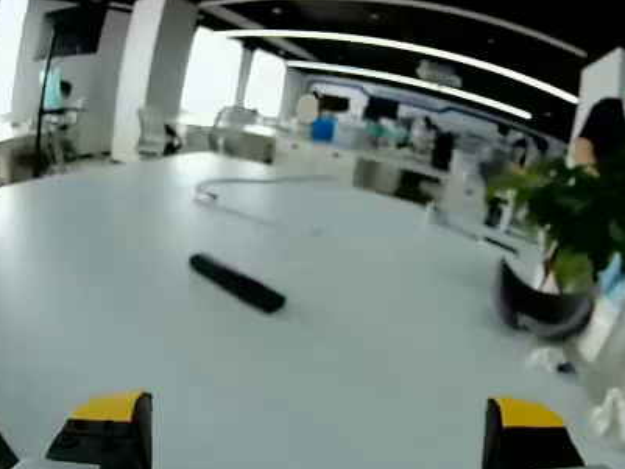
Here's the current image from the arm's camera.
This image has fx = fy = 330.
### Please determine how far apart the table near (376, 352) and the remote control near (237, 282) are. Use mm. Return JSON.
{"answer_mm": 186}

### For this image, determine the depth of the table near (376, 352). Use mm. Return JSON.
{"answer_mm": 335}

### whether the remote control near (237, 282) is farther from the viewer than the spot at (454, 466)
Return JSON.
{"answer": true}

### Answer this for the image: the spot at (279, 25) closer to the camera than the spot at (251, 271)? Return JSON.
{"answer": false}

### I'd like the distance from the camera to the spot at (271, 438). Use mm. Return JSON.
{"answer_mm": 212}

